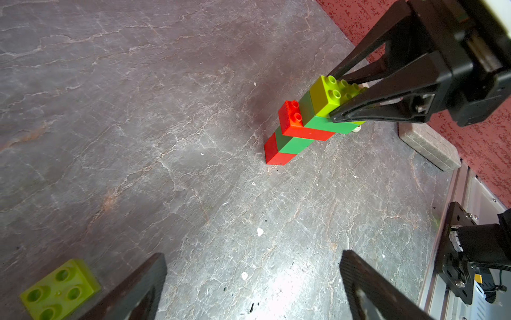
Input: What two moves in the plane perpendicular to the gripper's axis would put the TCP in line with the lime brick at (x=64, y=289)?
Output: left 5.7 inches and down 2.2 inches
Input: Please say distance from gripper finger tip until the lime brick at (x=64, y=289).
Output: 6.1 inches
